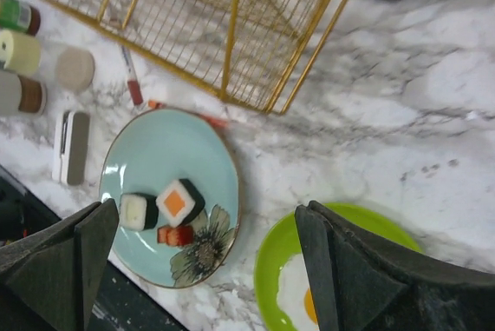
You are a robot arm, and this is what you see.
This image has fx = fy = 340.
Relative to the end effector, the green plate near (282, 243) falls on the right.
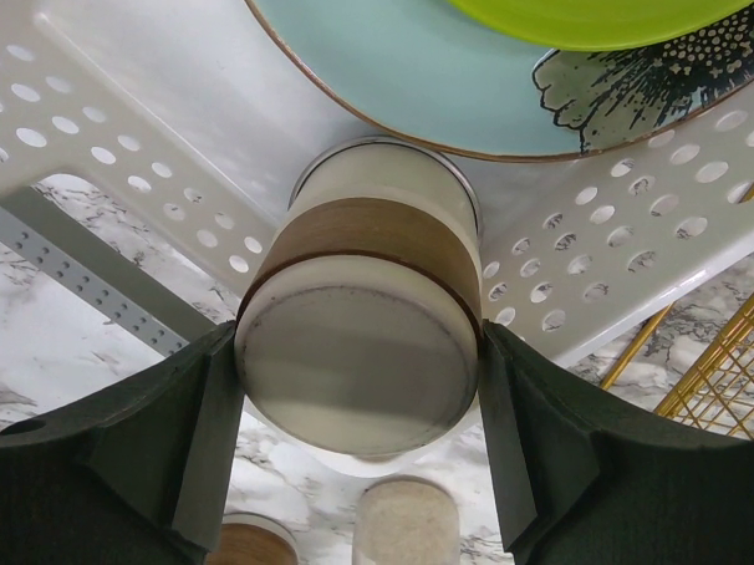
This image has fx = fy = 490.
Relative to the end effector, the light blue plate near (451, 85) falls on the right.
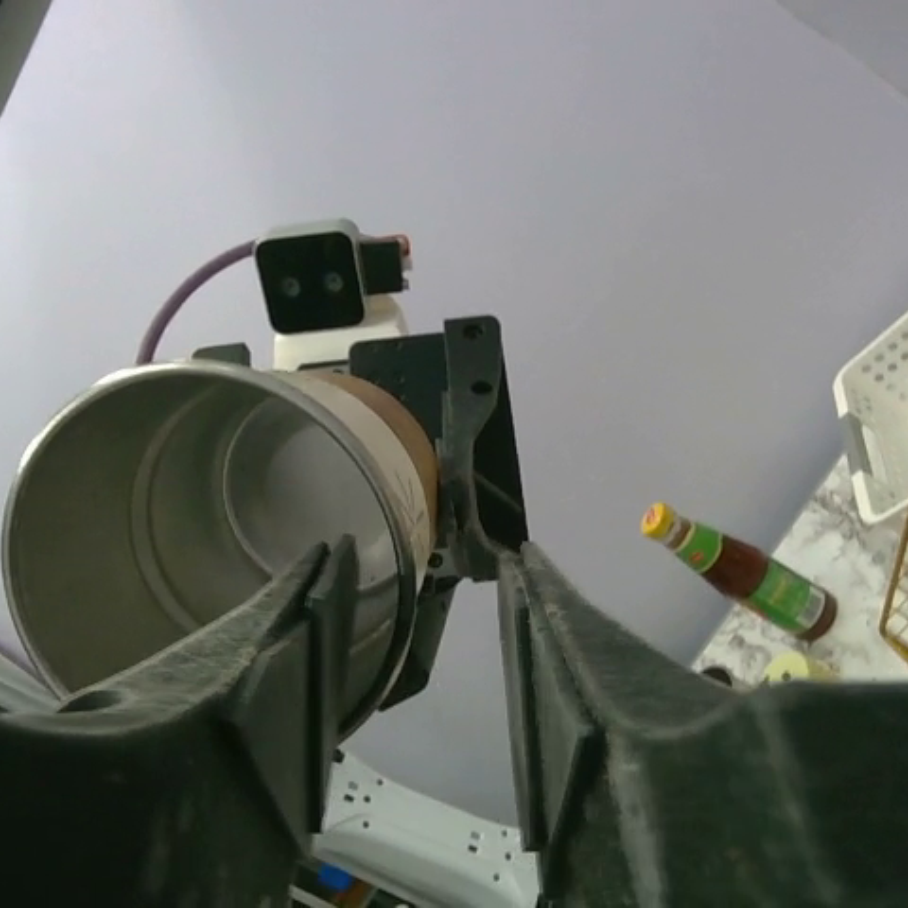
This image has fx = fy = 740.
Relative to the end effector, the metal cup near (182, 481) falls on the left.
